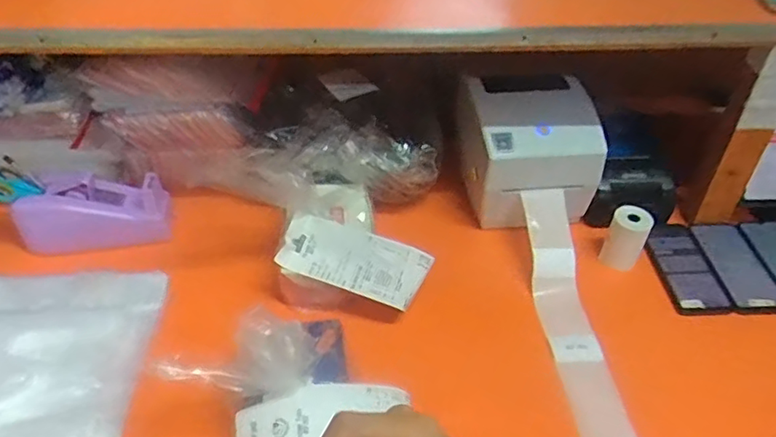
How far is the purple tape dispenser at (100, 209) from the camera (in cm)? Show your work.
Opposite edges: (12, 219), (170, 201)
Actual span ≈ 22.8 cm
Span in the image = √((170 - 12)² + (219 - 201)²) = 159 px
Focal length ≈ 580 px
Depth = focal length × actual span / span in the image = 580 × 22.8 / 159 = 83.2 cm
